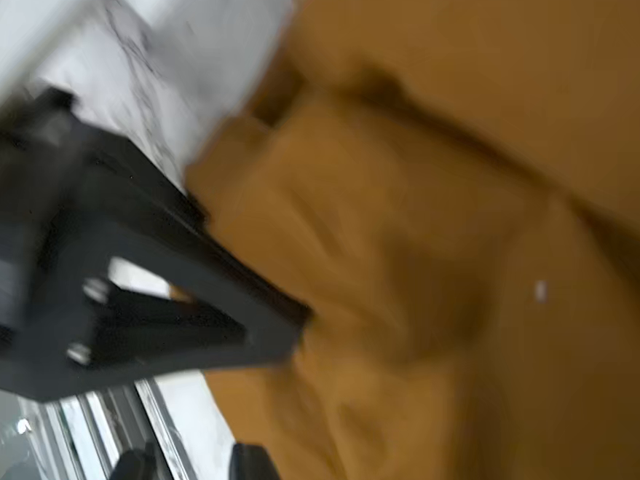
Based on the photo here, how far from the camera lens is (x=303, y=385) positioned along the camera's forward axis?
6.34 inches

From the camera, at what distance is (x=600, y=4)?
97mm

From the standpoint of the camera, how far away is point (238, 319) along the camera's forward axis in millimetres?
132

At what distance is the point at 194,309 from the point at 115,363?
0.029 metres

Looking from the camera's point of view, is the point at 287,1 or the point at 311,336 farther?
the point at 287,1

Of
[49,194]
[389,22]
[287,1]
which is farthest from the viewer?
[287,1]

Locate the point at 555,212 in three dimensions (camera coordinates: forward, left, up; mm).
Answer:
(126, -48, 6)

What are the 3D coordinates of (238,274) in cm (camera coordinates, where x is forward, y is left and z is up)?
(12.4, 2.1, -0.8)

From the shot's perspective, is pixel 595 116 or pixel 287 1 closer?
pixel 595 116

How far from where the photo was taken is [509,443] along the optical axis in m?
0.136

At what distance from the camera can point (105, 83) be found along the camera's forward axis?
0.232m

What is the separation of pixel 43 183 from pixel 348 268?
73 mm

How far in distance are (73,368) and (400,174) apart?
91 millimetres

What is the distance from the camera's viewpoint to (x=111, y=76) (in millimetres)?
230

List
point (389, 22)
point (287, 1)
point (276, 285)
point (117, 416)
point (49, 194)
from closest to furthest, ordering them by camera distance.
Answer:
point (49, 194) → point (389, 22) → point (276, 285) → point (287, 1) → point (117, 416)

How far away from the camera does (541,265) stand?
5.14 inches

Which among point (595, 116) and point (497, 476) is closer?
point (595, 116)

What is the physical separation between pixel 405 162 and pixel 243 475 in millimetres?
71

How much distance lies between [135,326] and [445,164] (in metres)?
0.090

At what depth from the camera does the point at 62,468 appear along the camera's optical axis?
0.288 m

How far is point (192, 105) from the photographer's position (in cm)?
20.1

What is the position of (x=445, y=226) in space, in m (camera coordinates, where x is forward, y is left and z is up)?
(0.126, -0.027, 0.003)
